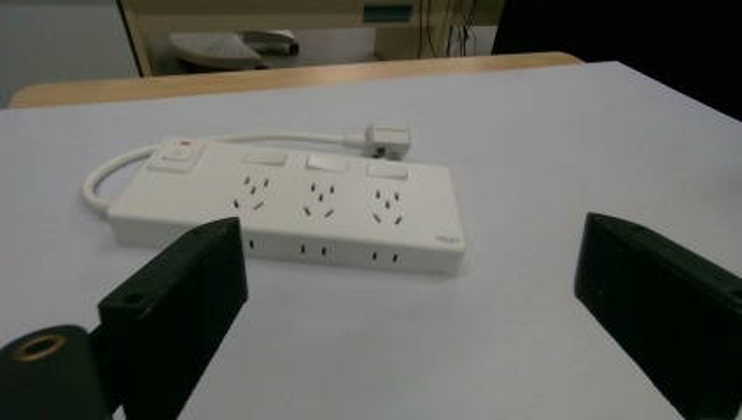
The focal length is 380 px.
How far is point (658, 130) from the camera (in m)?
0.44
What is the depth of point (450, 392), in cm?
19.0
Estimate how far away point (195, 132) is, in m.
0.33
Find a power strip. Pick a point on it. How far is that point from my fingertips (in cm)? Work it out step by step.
Where the fingertips would meet: pixel (403, 235), depth ≈ 11.4 cm
Power strip: pixel (331, 209), depth ≈ 24.1 cm
Ahead = object depth - fingertip depth = 24.1 - 11.4 = 12.7 cm
Right of the fingertips ≈ -3.5 cm
Down from the fingertips ≈ -0.8 cm
Straight-line distance = √(ahead² + right² + down²) = √(12.7² + (-3.5)² + (-0.8)²) = 13.2 cm
